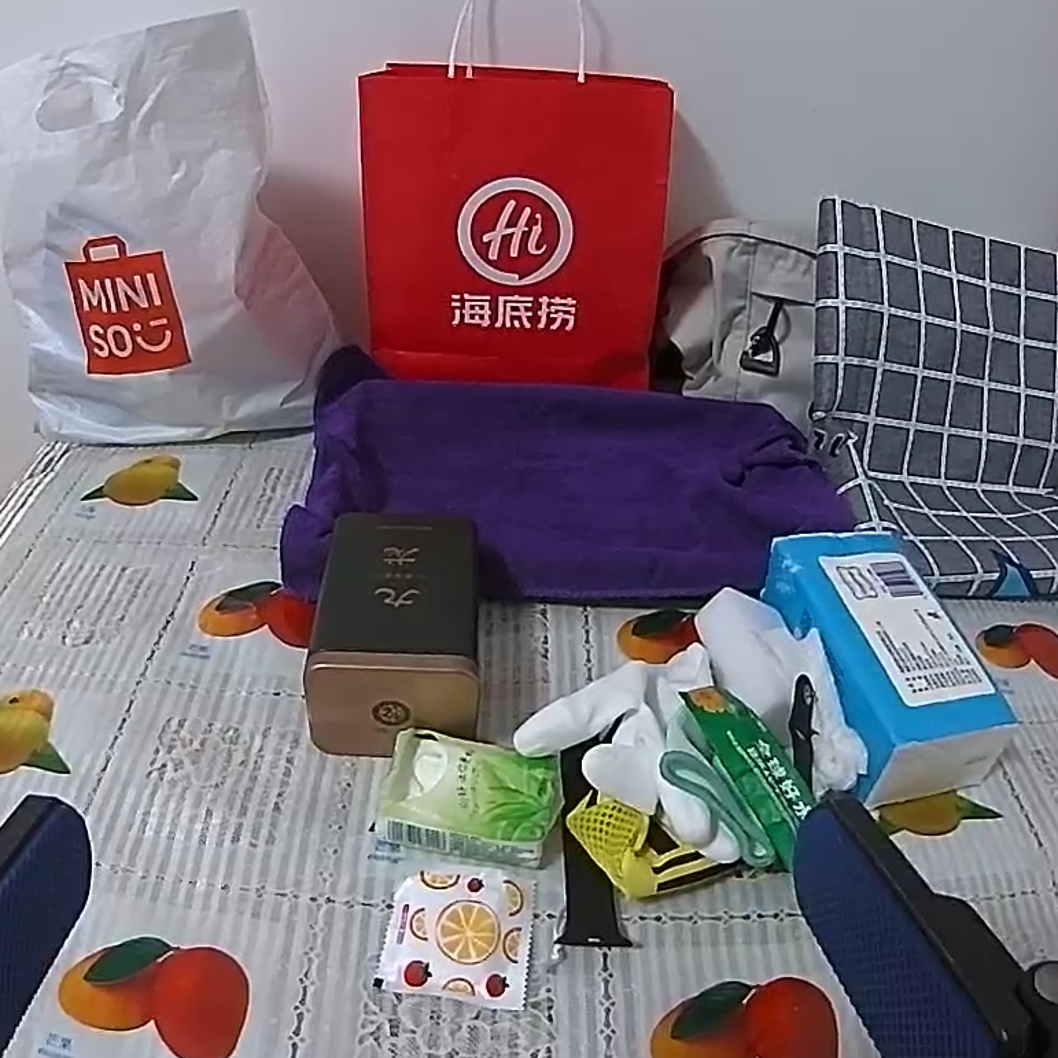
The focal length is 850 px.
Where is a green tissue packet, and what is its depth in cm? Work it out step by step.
Position in the image: (467, 799)
Edges: (382, 784), (558, 821)
Span in pixels = sqrt((558 - 382)**2 + (821 - 784)**2) = 180 px
True span ~ 7.9 cm
Depth = focal length * true span / span in pixels = 850 * 7.9 / 180 = 37.3 cm
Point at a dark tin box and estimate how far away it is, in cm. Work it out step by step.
Position in the image: (398, 634)
Edges: (310, 635), (476, 635)
Span in pixels = 476 - 310 = 166 px
True span ~ 7.7 cm
Depth = focal length * true span / span in pixels = 850 * 7.7 / 166 = 39.4 cm
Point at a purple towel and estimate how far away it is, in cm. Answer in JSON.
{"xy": [570, 490], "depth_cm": 59.1}
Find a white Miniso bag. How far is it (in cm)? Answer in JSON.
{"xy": [144, 257], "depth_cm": 51.0}
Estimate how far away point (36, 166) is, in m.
0.479
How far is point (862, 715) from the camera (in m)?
0.374
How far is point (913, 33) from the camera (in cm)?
56.5
